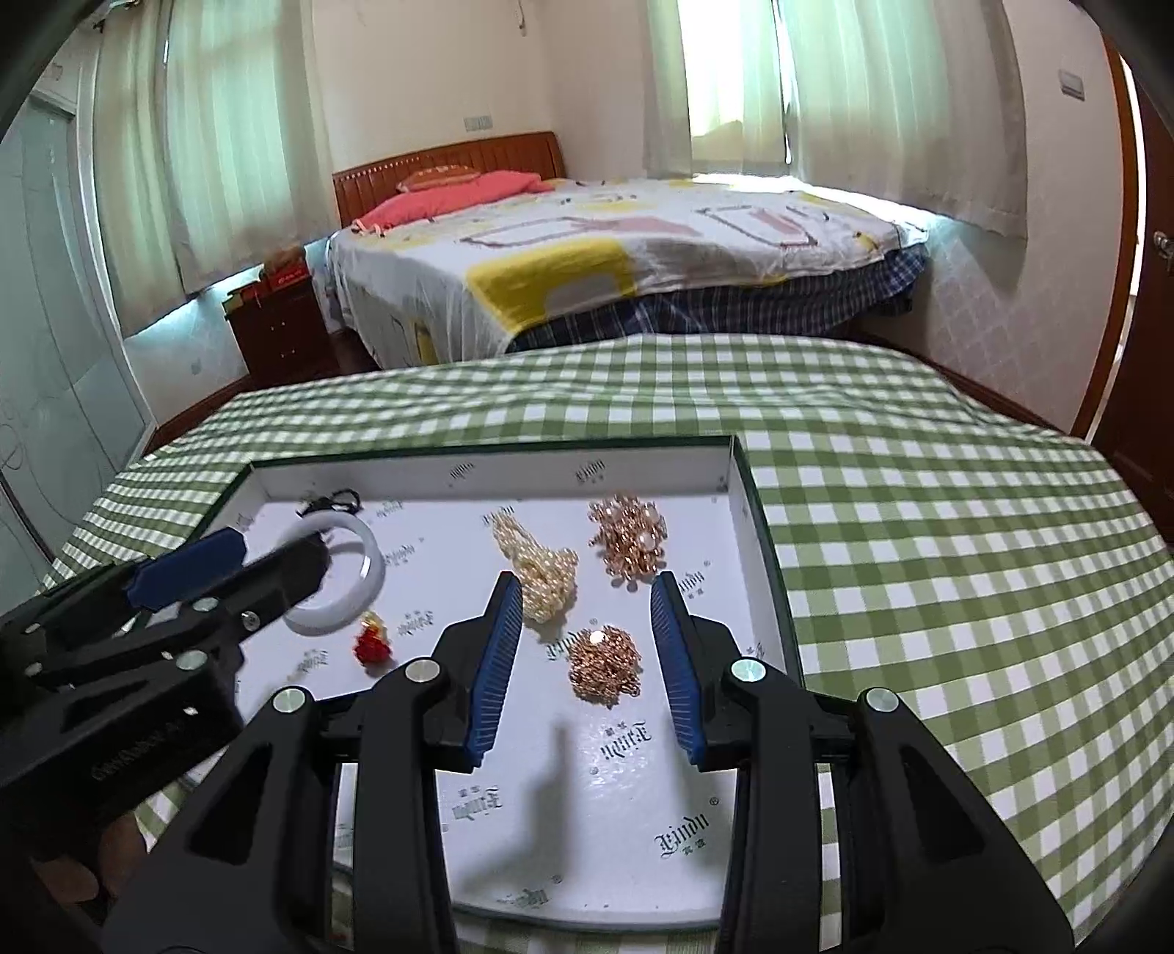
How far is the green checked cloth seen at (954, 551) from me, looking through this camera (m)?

Somewhere near 0.183 m.

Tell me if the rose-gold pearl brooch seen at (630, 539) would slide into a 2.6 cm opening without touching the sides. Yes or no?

no

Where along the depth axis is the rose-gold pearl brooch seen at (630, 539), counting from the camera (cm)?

Close to 20.5 cm.

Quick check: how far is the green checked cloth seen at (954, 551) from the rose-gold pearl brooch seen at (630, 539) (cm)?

I'd say 18.1 cm.

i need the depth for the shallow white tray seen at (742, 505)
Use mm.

207 mm or so.

